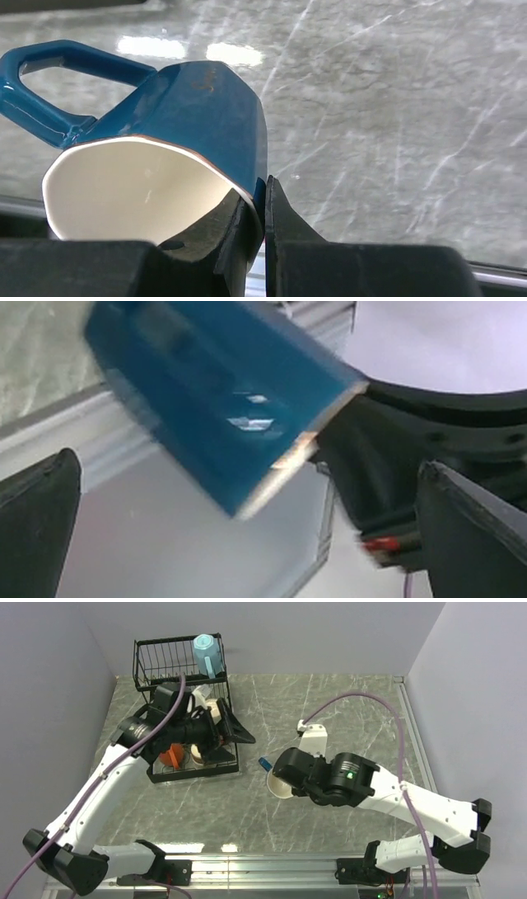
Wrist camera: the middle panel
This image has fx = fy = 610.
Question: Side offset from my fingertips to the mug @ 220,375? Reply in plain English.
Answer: The off-center distance of the mug @ 220,375 from the gripper centerline is 0.6 in left.

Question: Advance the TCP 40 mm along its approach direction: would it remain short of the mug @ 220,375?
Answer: yes

